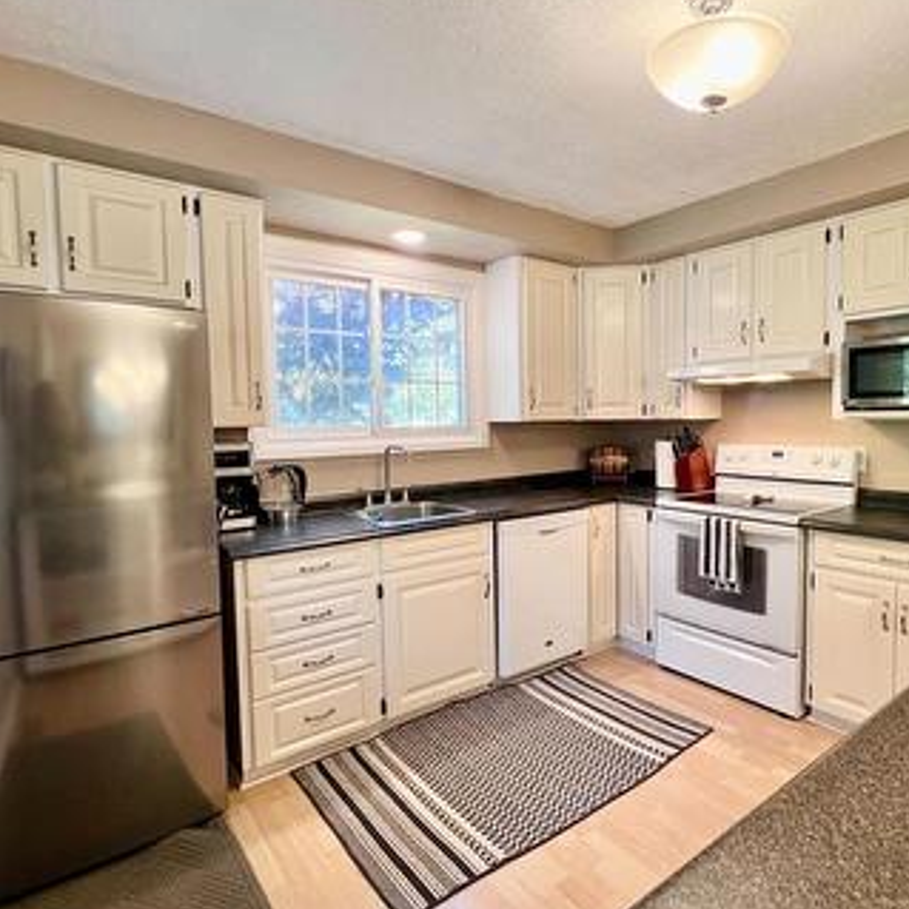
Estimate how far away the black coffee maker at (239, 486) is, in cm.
254.7
